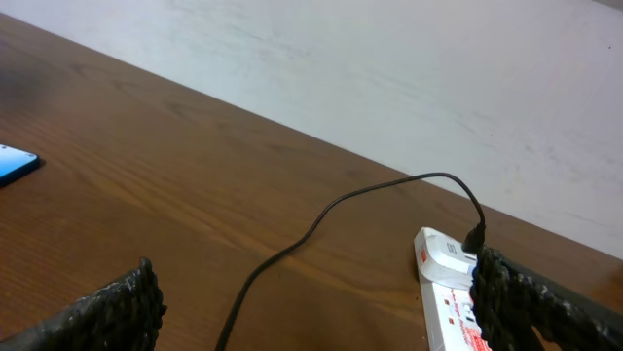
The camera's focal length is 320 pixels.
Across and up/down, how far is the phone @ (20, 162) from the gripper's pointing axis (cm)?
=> left 29.3 and down 5.0
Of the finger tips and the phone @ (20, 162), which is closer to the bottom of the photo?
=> the finger tips
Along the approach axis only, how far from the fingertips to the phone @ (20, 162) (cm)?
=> 21.9
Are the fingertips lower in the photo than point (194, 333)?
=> no
